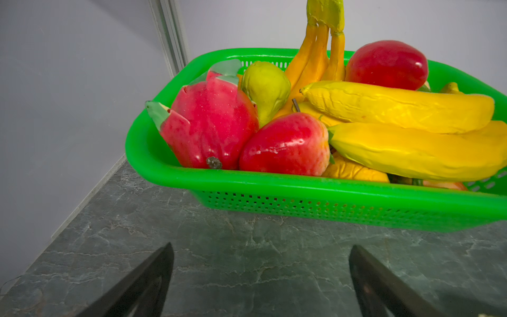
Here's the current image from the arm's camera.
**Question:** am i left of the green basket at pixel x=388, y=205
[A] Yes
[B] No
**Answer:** [A]

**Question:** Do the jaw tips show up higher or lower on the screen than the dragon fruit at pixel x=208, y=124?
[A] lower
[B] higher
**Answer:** [A]

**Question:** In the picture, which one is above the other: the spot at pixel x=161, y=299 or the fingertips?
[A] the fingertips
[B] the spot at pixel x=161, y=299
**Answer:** [A]

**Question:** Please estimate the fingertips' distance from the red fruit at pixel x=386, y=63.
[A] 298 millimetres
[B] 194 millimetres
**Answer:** [B]

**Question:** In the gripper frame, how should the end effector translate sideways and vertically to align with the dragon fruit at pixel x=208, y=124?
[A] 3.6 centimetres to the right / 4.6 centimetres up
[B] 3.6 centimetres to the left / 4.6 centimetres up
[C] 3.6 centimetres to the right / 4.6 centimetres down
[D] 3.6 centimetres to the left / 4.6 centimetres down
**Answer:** [B]

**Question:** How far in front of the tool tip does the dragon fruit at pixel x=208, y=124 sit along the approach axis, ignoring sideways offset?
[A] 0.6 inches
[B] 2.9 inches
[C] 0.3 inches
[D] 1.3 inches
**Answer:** [B]

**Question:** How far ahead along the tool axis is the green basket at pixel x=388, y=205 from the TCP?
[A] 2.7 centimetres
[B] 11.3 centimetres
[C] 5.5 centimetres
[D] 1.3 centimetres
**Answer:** [A]

